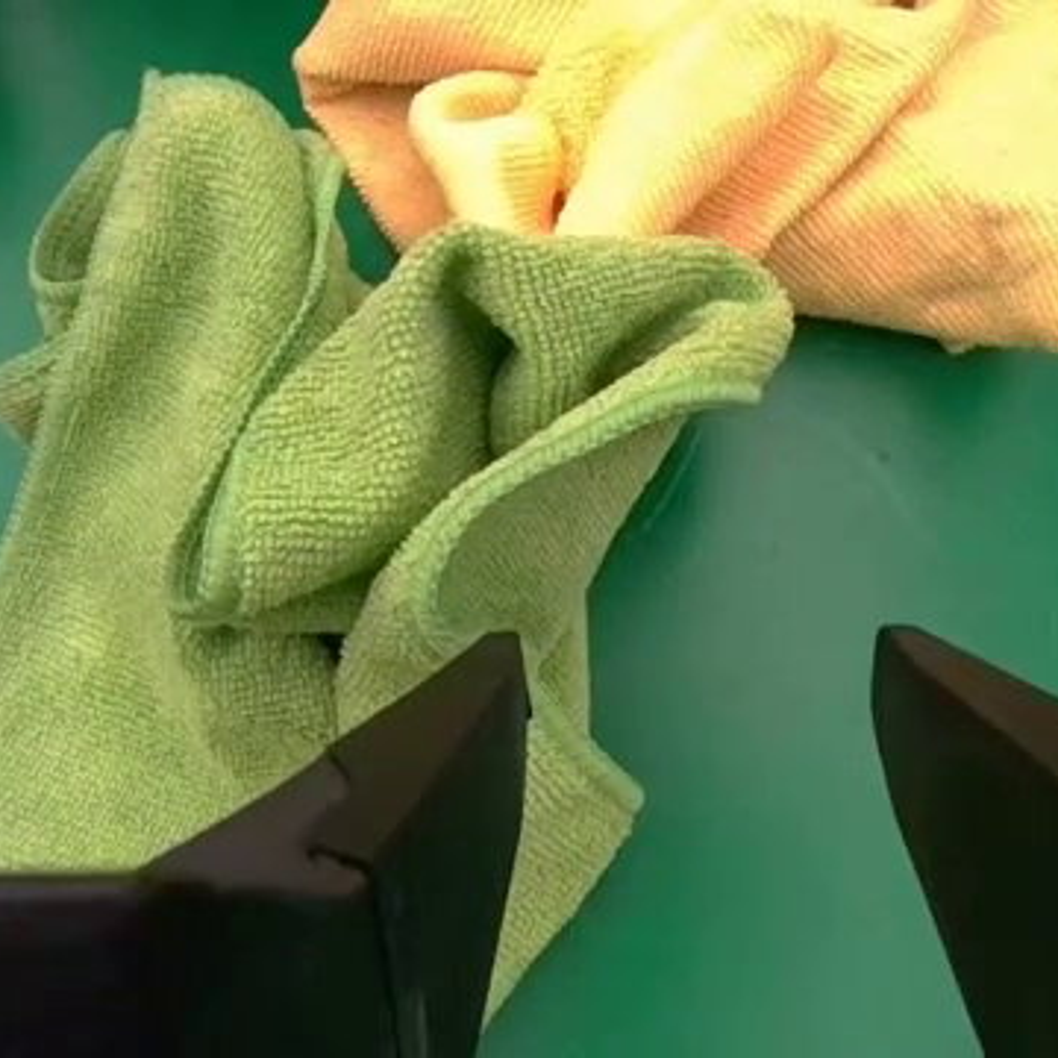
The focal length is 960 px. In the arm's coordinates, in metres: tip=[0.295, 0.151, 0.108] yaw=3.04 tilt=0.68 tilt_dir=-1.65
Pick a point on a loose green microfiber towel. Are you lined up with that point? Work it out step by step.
Loose green microfiber towel: at (304, 504)
Where the gripper would land if lowered straight down: (659, 762)
Offset right in the picture ~ -0.060 m
Offset up in the picture ~ 0.036 m
Picture right, in the arm's axes = (cos(yaw), sin(yaw)) = (cos(3.04), sin(3.04)) = (-0.995, 0.101)
Picture up, in the arm's axes = (-sin(yaw), cos(yaw)) = (-0.101, -0.995)
Move = offset right * picture right + offset up * picture up = -0.060 * (-0.995, 0.101) + 0.036 * (-0.101, -0.995) = (0.056, -0.042) m
Target = tip + move = (0.295, 0.151) + (0.056, -0.042) = (0.351, 0.109) m
Length of the move = sqrt(0.056**2 + (-0.042)**2) = 0.070 m
Lined up (within 0.02 m)? 0.070 >= 0.02, so no
